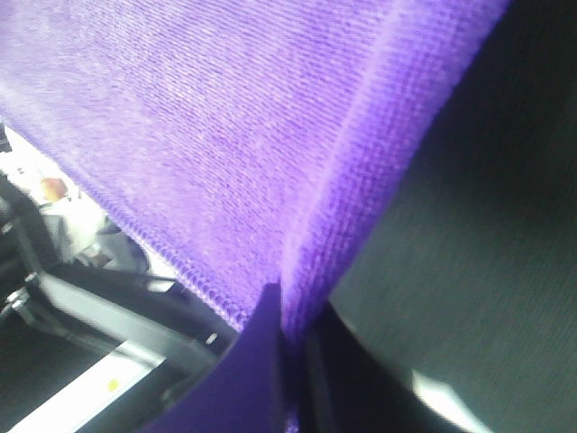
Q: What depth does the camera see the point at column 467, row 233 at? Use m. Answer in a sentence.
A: The point at column 467, row 233 sits 0.154 m from the camera.
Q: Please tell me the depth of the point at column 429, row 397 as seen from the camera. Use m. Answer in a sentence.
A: The scene depth at the point at column 429, row 397 is 0.214 m.
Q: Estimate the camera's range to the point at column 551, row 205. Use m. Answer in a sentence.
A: From the lens, the point at column 551, row 205 is about 0.132 m away.
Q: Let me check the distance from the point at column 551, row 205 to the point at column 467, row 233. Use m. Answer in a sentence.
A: The distance from the point at column 551, row 205 to the point at column 467, row 233 is 0.029 m.
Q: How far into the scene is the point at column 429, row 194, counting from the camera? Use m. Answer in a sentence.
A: Relative to the camera, the point at column 429, row 194 sits at a depth of 0.155 m.
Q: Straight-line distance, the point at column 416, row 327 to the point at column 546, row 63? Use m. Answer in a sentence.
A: From the point at column 416, row 327 to the point at column 546, row 63 it is 0.121 m.
